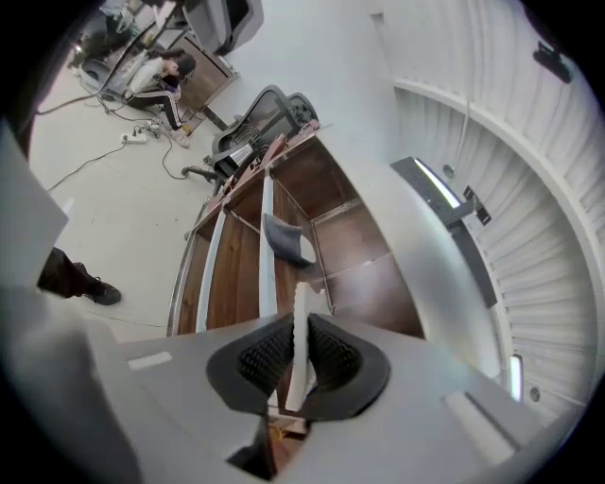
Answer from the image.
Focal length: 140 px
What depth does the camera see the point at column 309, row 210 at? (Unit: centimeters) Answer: 79.8 centimeters
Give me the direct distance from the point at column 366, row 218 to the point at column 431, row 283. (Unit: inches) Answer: 24.3 inches
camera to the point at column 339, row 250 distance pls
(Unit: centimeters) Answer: 69.5 centimeters
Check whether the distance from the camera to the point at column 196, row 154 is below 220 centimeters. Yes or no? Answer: yes
